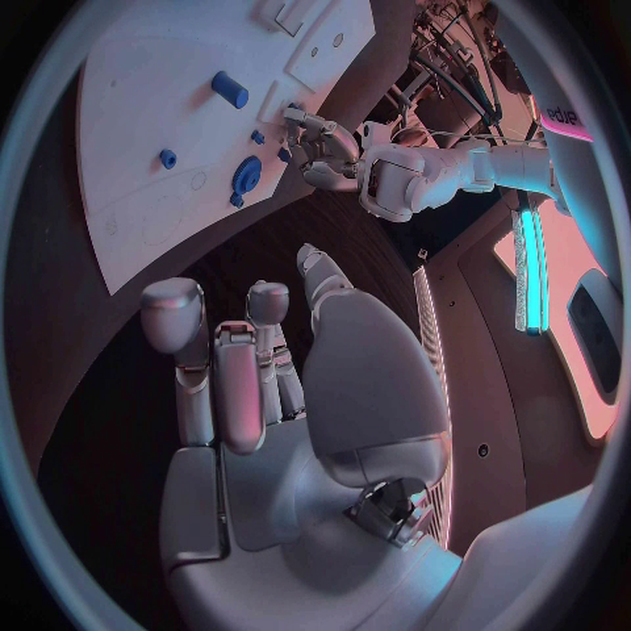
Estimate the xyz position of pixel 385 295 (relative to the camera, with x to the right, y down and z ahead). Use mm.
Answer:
(760, -167, 1695)

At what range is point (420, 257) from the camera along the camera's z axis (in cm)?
251.3

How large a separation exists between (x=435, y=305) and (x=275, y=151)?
2.246 meters

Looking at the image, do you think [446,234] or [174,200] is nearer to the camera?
[174,200]

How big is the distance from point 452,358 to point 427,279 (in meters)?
1.256

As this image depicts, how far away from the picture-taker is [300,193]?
634mm

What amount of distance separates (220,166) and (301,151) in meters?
0.139

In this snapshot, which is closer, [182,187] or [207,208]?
[182,187]

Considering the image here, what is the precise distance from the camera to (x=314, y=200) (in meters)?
1.549

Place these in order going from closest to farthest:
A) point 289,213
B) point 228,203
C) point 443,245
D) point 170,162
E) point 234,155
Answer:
1. point 170,162
2. point 234,155
3. point 228,203
4. point 289,213
5. point 443,245

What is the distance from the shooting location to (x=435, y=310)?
180.7 cm

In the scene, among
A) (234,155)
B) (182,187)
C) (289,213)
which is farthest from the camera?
(289,213)

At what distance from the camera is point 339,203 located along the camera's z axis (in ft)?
6.145

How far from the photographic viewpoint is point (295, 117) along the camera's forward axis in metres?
0.203

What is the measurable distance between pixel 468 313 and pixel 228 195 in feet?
6.904

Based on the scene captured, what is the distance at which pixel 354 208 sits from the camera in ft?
6.791

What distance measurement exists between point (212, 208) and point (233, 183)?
4.8 centimetres

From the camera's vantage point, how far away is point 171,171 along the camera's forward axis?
0.418 ft

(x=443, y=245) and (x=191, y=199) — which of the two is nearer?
(x=191, y=199)

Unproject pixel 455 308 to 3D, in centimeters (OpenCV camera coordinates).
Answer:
(160.3, -6.6, 157.7)

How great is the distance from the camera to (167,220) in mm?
173

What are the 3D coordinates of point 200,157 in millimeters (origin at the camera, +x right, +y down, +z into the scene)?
(-128, -148, 151)

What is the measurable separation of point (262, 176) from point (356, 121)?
44.9 centimetres
